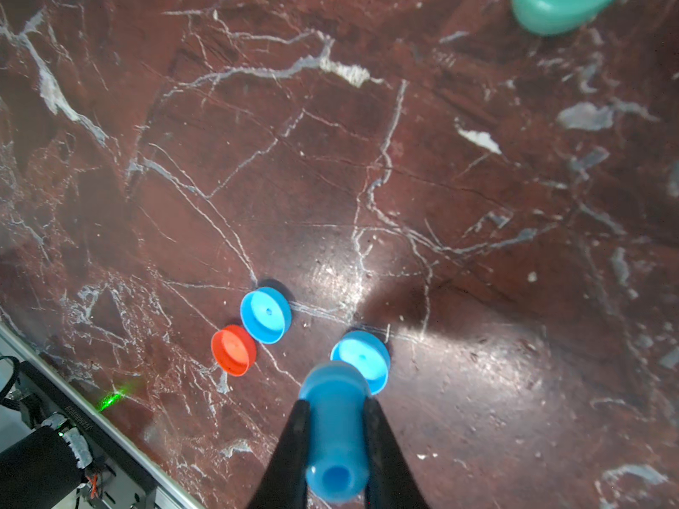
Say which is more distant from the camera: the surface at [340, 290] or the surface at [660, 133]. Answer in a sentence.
The surface at [340, 290] is the farther one.
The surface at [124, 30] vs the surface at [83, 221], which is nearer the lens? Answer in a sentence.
I'd say the surface at [124, 30].
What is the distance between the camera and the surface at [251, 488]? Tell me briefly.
19.8 cm from the camera.
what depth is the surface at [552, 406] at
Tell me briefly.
Looks like 10.9 cm.
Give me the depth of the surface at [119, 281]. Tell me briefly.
19.8 cm, roughly.
